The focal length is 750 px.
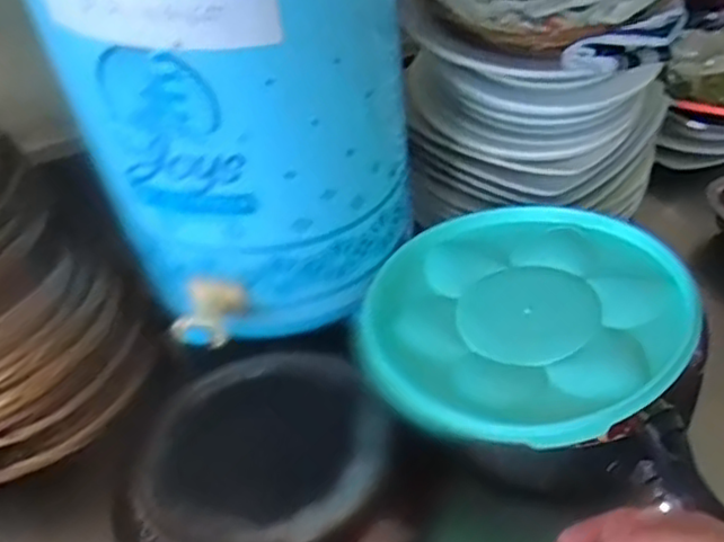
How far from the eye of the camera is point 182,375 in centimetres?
70.2

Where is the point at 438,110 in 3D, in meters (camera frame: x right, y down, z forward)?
(0.074, -0.143, 0.712)

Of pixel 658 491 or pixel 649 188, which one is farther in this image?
pixel 649 188

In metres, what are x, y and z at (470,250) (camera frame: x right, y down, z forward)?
(0.095, -0.016, 0.645)

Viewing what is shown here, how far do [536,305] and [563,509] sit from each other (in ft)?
0.53

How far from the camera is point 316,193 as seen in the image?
0.55 m

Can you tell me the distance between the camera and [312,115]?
1.681ft

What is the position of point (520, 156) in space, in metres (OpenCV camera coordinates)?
(0.147, -0.103, 0.689)

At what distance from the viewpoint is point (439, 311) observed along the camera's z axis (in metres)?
0.59

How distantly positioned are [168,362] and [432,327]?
0.26 metres

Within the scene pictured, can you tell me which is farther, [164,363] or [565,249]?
[164,363]

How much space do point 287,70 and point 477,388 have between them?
0.773 ft

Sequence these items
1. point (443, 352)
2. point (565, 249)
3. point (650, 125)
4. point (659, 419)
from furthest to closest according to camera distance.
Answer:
1. point (650, 125)
2. point (565, 249)
3. point (443, 352)
4. point (659, 419)

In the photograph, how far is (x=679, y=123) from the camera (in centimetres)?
83.5

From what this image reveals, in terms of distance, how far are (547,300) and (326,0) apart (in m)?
0.26

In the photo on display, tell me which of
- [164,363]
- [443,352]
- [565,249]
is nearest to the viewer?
[443,352]

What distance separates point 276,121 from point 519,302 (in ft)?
0.73

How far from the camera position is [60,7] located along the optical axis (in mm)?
486

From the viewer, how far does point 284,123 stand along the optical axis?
20.03 inches

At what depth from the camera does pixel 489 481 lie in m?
0.55

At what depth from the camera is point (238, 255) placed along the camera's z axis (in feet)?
1.86

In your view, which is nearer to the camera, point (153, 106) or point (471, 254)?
point (153, 106)

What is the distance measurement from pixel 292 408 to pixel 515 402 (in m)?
0.18
